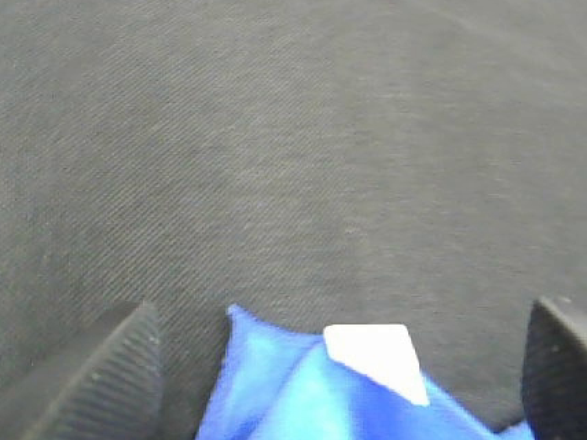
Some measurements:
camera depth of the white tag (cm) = 24.7
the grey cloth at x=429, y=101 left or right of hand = right
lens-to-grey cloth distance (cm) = 35.2
